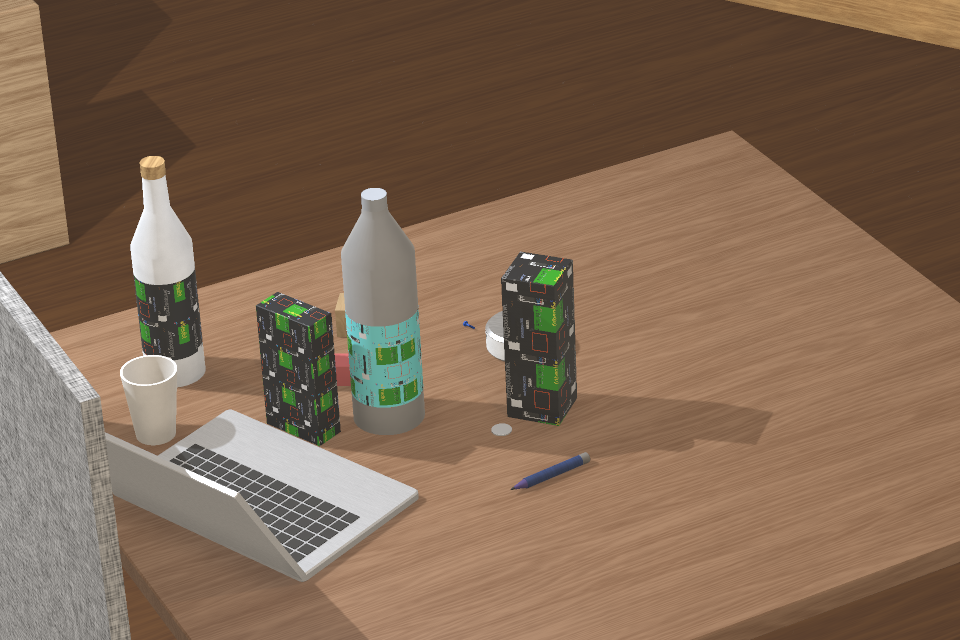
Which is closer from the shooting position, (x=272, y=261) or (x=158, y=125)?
(x=272, y=261)

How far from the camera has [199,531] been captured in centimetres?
361.6

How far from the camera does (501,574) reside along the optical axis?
353.5 cm

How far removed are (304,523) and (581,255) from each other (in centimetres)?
69.8

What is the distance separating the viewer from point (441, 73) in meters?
6.36

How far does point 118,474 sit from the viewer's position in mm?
3603

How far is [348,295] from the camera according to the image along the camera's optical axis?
3.71 metres

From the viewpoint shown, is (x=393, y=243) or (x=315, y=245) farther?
(x=315, y=245)

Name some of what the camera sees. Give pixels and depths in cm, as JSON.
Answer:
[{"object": "bottle", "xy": [166, 279], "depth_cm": 381.8}, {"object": "marker", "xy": [553, 471], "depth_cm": 368.8}]

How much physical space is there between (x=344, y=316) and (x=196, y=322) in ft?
0.66

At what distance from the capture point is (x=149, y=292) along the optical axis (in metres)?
3.83

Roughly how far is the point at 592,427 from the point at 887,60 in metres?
2.71

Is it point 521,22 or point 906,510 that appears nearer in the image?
point 906,510

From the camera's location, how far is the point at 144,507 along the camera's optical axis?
12.043ft

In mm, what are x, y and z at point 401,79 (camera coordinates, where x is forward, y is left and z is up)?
(6345, 160, 489)

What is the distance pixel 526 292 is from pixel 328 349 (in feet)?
0.81

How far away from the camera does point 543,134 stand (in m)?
6.12

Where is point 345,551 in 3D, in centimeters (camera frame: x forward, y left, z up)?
(358.0, 15.4, -26.6)
